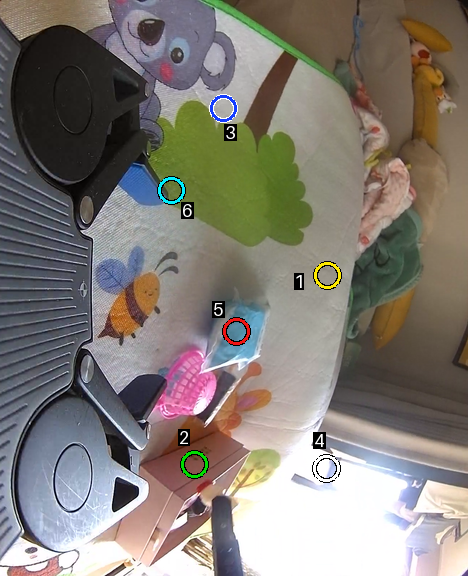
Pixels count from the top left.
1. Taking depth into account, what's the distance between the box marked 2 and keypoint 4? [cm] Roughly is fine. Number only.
305
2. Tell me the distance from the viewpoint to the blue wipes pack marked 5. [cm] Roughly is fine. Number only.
26
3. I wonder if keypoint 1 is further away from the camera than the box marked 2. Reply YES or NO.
YES
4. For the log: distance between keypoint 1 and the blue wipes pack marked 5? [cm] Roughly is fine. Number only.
20
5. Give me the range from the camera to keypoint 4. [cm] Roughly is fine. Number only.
246
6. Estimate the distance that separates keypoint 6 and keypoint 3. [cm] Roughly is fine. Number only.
9
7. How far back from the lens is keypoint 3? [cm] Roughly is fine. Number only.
19
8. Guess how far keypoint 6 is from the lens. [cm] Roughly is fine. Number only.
18
